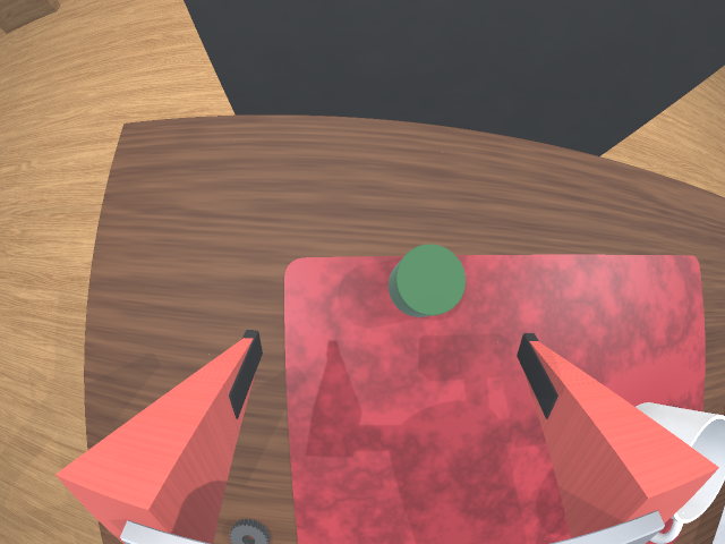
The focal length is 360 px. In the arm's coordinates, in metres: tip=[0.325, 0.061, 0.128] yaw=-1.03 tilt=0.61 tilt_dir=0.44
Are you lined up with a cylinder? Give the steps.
Cylinder: pixel (427, 281)
Where the gripper would land if lowered vertically: (371, 338)
Gap right in the image ≈ 0.031 m
Gap up in the image ≈ 0.036 m
Image right, in the arm's axes = (cos(yaw), sin(yaw)) = (cos(-1.03), sin(-1.03)) = (0.515, -0.857)
Image up, in the arm's axes = (-sin(yaw), cos(yaw)) = (0.857, 0.515)
Move = gap right × image right + gap up × image up = 0.031 × (0.515, -0.857) + 0.036 × (0.857, 0.515) = (0.047, -0.008) m
Goal = tip + move = (0.325, 0.061) + (0.047, -0.008) = (0.372, 0.053) m
Distance to move = √(0.047² + (-0.008)²) = 0.048 m
Lined up (within 0.02 m)? 0.048 ≥ 0.02, so no
